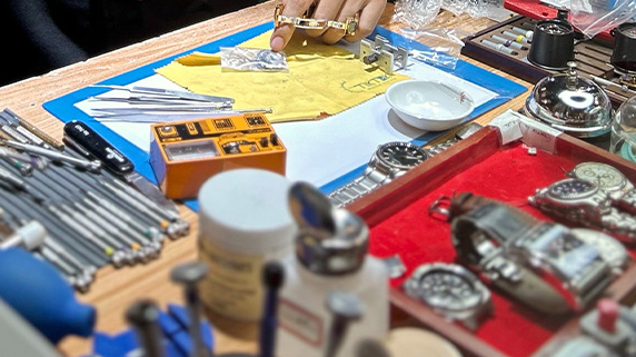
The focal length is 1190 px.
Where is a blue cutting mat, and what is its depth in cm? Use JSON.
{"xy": [140, 72], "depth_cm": 112.4}
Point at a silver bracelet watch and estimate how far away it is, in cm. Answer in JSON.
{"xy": [394, 165], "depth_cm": 98.2}
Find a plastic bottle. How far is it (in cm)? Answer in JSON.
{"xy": [323, 276], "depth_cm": 73.4}
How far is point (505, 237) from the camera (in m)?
0.828
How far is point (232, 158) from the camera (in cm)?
93.4
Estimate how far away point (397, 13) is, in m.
1.275
